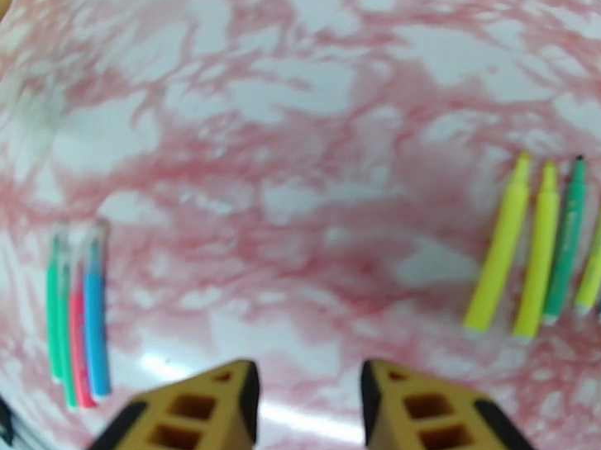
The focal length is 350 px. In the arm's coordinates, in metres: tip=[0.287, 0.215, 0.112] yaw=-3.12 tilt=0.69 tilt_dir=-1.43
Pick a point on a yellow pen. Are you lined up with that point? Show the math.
Yellow pen: at (490, 286)
Going straight down, the gripper lands at: (335, 330)
Error right in the image ~ 0.094 m
Error up in the image ~ 0.021 m
Image right, in the arm's axes = (cos(yaw), sin(yaw)) = (cos(-3.12), sin(-3.12)) = (-1.000, -0.022)
Image up, in the arm's axes = (-sin(yaw), cos(yaw)) = (0.022, -1.000)
Move = error right * image right + error up * image up = 0.094 * (-1.000, -0.022) + 0.021 * (0.022, -1.000) = (-0.094, -0.023) m
New position = tip + move = (0.287, 0.215) + (-0.094, -0.023) = (0.193, 0.192) m
Length of the move = sqrt((-0.094)**2 + (-0.023)**2) = 0.097 m
Lined up (within 0.02 m)? 0.097 >= 0.02, so no
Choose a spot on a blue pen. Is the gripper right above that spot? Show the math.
Blue pen: at (95, 265)
Going straight down, the gripper lands at: (335, 330)
Error right in the image ~ -0.169 m
Error up in the image ~ 0.034 m
Image right, in the arm's axes = (cos(yaw), sin(yaw)) = (cos(-3.12), sin(-3.12)) = (-1.000, -0.022)
Image up, in the arm's axes = (-sin(yaw), cos(yaw)) = (0.022, -1.000)
Move = error right * image right + error up * image up = -0.169 * (-1.000, -0.022) + 0.034 * (0.022, -1.000) = (0.170, -0.030) m
New position = tip + move = (0.287, 0.215) + (0.170, -0.030) = (0.457, 0.185) m
Length of the move = sqrt(0.170**2 + (-0.030)**2) = 0.173 m
Lined up (within 0.02 m)? 0.173 >= 0.02, so no
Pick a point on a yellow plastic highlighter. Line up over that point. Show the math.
Yellow plastic highlighter: at (584, 302)
Going straight down, the gripper lands at: (335, 330)
Error right in the image ~ 0.173 m
Error up in the image ~ 0.001 m
Image right, in the arm's axes = (cos(yaw), sin(yaw)) = (cos(-3.12), sin(-3.12)) = (-1.000, -0.022)
Image up, in the arm's axes = (-sin(yaw), cos(yaw)) = (0.022, -1.000)
Move = error right * image right + error up * image up = 0.173 * (-1.000, -0.022) + 0.001 * (0.022, -1.000) = (-0.173, -0.005) m
New position = tip + move = (0.287, 0.215) + (-0.173, -0.005) = (0.114, 0.210) m
Length of the move = sqrt((-0.173)**2 + (-0.005)**2) = 0.173 m
Lined up already (within 0.02 m)? 0.173 >= 0.02, so no
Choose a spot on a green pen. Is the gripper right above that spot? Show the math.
Green pen: at (570, 222)
Going straight down, the gripper lands at: (335, 330)
Error right in the image ~ 0.162 m
Error up in the image ~ 0.058 m
Image right, in the arm's axes = (cos(yaw), sin(yaw)) = (cos(-3.12), sin(-3.12)) = (-1.000, -0.022)
Image up, in the arm's axes = (-sin(yaw), cos(yaw)) = (0.022, -1.000)
Move = error right * image right + error up * image up = 0.162 * (-1.000, -0.022) + 0.058 * (0.022, -1.000) = (-0.161, -0.062) m
New position = tip + move = (0.287, 0.215) + (-0.161, -0.062) = (0.126, 0.153) m
Length of the move = sqrt((-0.161)**2 + (-0.062)**2) = 0.173 m
Lined up (within 0.02 m)? 0.173 >= 0.02, so no
